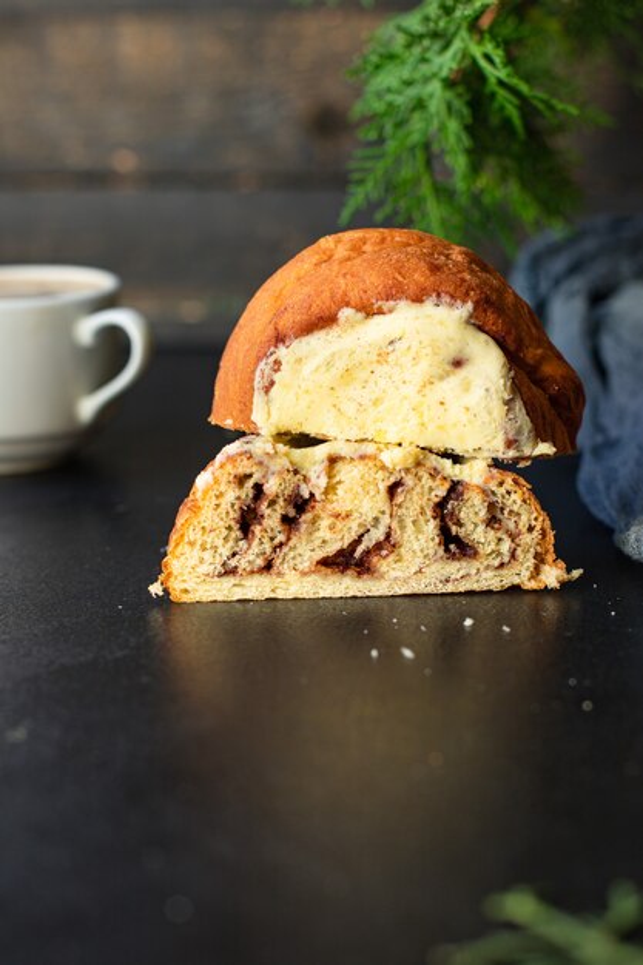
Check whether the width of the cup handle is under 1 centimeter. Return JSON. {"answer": false}
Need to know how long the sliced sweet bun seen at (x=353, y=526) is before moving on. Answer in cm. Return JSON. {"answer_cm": 9.5}
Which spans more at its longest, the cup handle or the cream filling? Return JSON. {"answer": "cream filling"}
